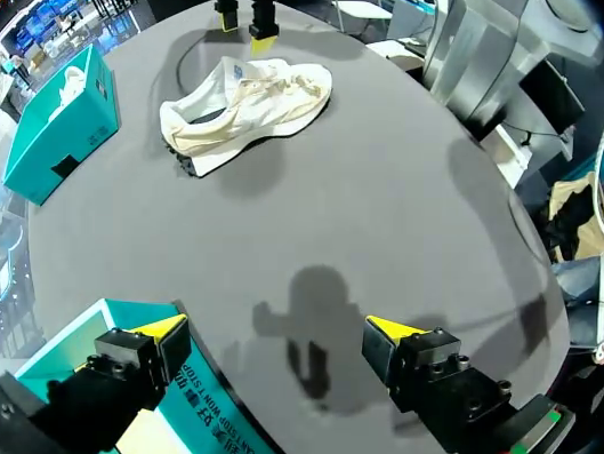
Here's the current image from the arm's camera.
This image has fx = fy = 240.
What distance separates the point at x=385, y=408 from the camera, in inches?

About 10 in.

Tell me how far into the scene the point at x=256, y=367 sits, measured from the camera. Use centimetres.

About 26 cm.

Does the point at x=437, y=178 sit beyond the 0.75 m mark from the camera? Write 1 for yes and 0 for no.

0

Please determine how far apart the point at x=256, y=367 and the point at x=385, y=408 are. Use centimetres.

About 19 cm.

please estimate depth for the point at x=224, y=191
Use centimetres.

About 33 cm.

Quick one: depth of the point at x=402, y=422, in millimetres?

About 235 mm.

